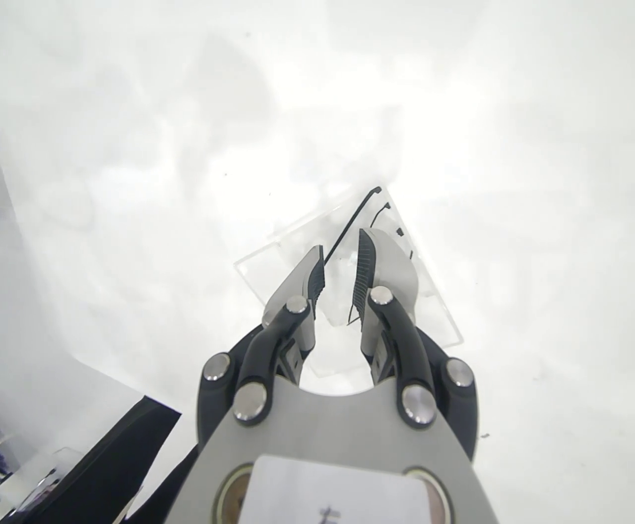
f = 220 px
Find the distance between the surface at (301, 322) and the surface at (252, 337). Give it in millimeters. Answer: 20 millimeters
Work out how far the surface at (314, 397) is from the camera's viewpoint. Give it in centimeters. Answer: 6.2 centimeters
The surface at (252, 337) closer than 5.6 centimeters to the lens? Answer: nope
